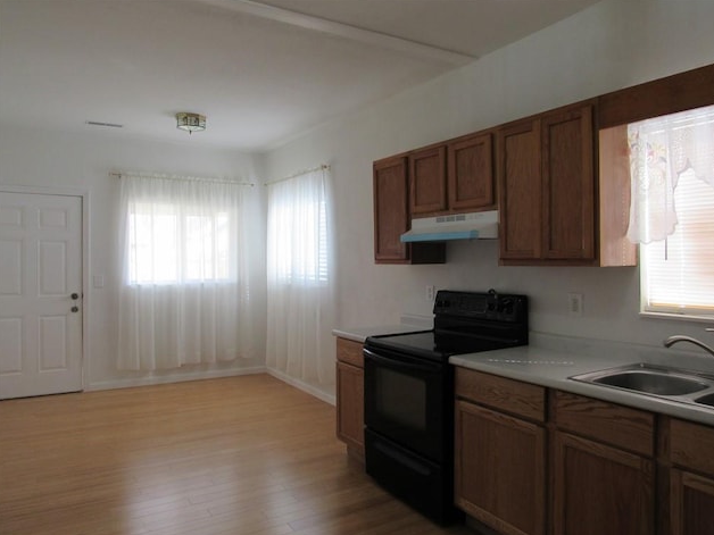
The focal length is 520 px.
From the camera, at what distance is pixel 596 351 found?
2.56 meters

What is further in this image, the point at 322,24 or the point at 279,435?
the point at 279,435

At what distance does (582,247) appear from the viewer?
234 cm

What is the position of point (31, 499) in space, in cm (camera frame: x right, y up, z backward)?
(-189, -134, -300)

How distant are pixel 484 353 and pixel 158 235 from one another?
13.8 ft

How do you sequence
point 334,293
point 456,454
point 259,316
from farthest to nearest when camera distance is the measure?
point 259,316 → point 334,293 → point 456,454

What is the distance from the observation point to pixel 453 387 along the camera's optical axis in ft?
8.59

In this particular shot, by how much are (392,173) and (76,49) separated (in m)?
2.12

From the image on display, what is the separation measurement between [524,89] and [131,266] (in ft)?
14.3

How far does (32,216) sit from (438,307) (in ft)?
14.0

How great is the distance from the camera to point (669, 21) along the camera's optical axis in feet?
7.49

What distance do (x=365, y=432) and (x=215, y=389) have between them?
2.82m

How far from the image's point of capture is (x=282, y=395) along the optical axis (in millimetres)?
5273

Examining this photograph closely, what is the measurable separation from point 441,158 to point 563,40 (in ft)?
2.93

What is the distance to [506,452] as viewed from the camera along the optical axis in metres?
2.33

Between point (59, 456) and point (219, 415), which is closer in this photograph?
point (59, 456)

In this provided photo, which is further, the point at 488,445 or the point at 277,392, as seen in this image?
the point at 277,392

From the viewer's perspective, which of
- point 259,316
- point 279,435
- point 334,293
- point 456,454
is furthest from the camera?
point 259,316

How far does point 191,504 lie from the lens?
2914mm

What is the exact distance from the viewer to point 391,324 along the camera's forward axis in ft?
13.4

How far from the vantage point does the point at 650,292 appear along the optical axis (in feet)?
7.83

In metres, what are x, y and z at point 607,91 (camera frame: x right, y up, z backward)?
(1.23, 0.87, -2.54)

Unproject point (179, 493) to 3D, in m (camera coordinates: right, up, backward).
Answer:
(-1.05, -1.34, -3.06)
